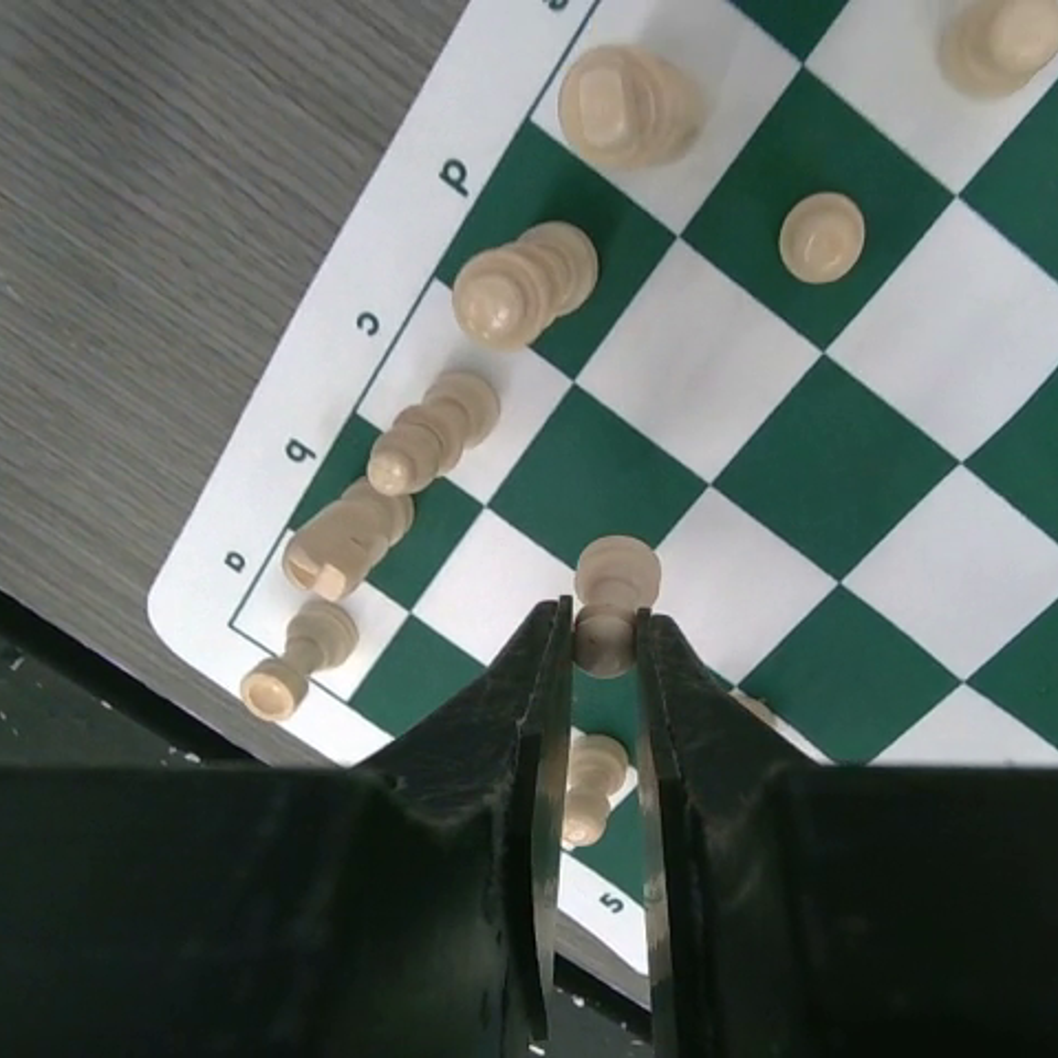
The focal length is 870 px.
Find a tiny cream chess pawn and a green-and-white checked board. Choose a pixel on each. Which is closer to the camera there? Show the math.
Tiny cream chess pawn: pixel (322, 638), depth ≈ 21.1 cm
Green-and-white checked board: pixel (975, 497), depth ≈ 18.0 cm
Depths: 18.0 < 21.1
Closer to the camera: green-and-white checked board
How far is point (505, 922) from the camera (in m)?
0.067
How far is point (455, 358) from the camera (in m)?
0.187
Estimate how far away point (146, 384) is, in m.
0.203
